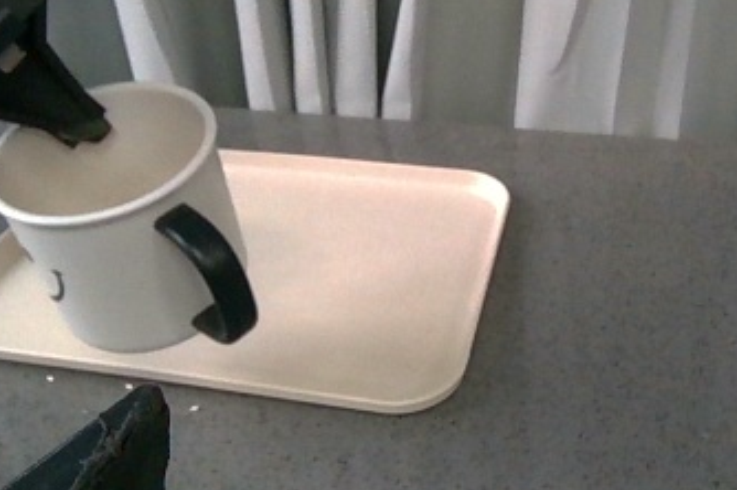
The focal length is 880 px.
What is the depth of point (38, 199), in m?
0.414
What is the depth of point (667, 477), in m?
0.398
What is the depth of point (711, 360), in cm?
46.5
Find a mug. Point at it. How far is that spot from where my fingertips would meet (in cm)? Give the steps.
Where the fingertips would meet: pixel (531, 415), depth ≈ 10.0 cm
Mug: pixel (124, 224), depth ≈ 38.7 cm
Forward = object depth − fingertip depth = 38.7 − 10.0 = 28.7 cm
Right of the fingertips ≈ -15.7 cm
Down from the fingertips ≈ -2.0 cm
Total distance = √(forward² + right² + down²) = √(28.7² + (-15.7)² + (-2.0)²) = 32.8 cm
